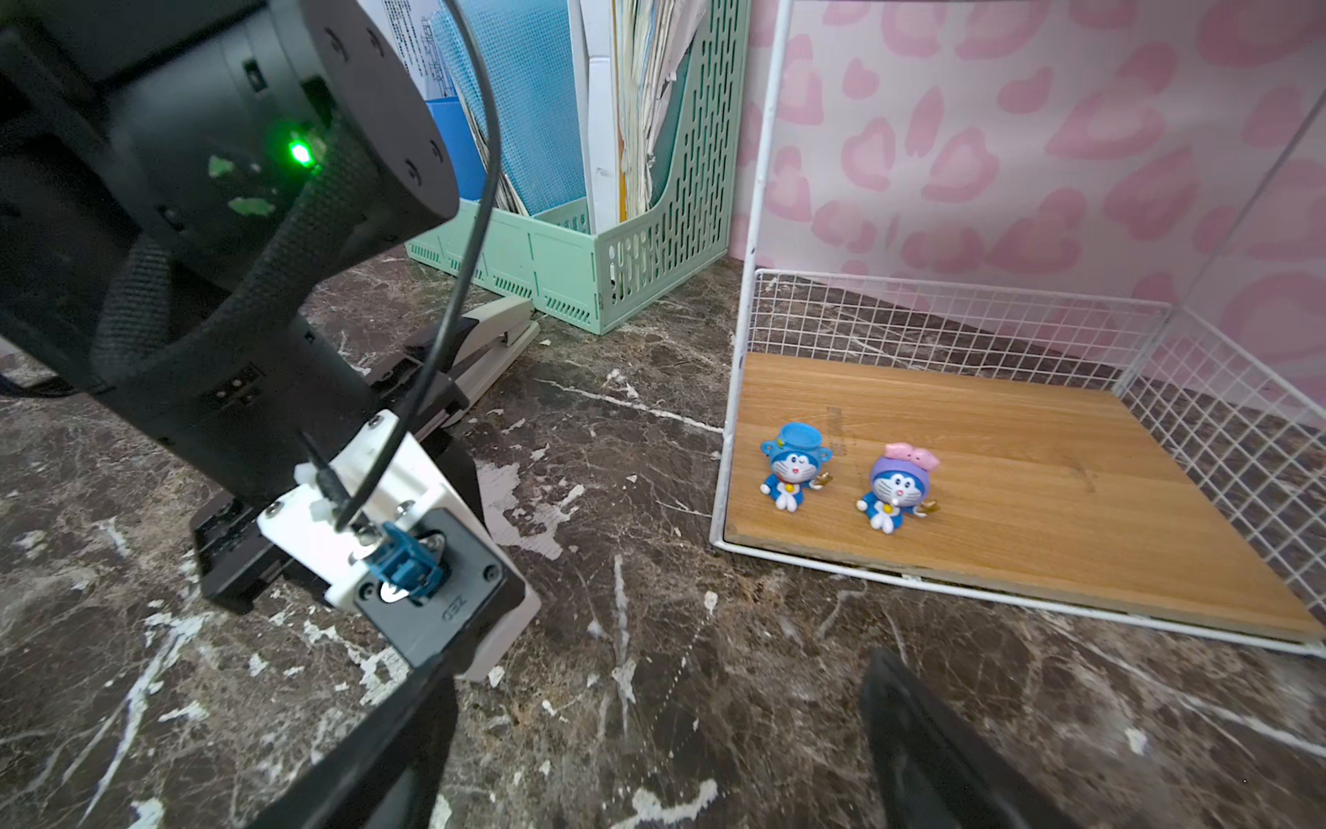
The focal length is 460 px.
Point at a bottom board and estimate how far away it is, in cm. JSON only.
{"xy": [1074, 516], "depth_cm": 27.4}
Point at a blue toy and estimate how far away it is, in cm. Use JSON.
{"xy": [798, 456], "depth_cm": 25.4}
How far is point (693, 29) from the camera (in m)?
0.406
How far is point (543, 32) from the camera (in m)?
0.428
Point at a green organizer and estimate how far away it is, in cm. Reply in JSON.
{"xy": [587, 278], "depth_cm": 42.1}
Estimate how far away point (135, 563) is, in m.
0.263
